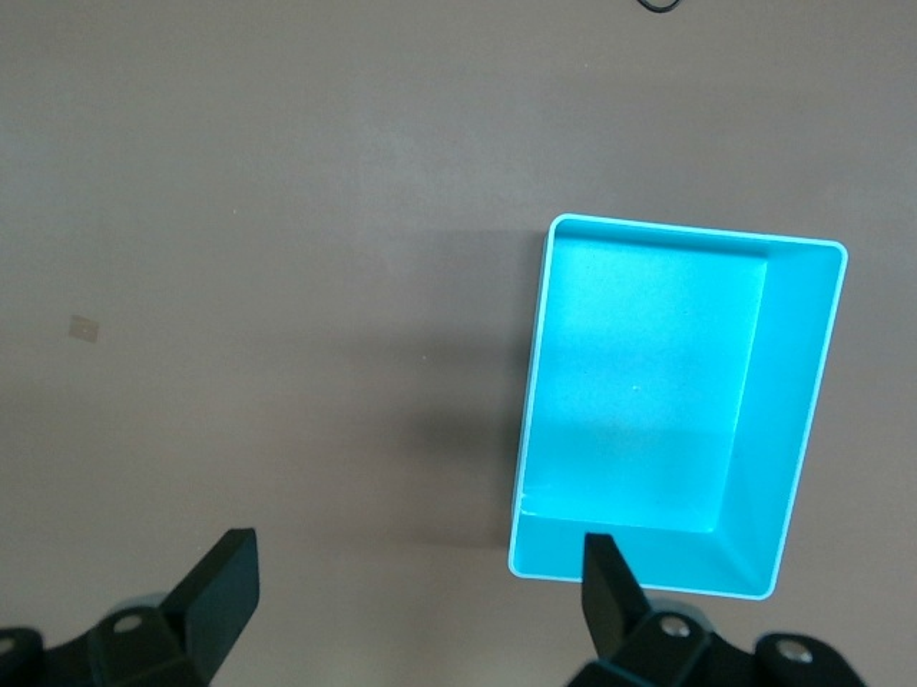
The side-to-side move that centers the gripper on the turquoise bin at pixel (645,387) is 0.200 m to the right.
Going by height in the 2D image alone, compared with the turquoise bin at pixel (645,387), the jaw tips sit lower.
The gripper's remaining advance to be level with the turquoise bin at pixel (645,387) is 0.394 m.
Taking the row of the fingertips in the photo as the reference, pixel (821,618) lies below it.
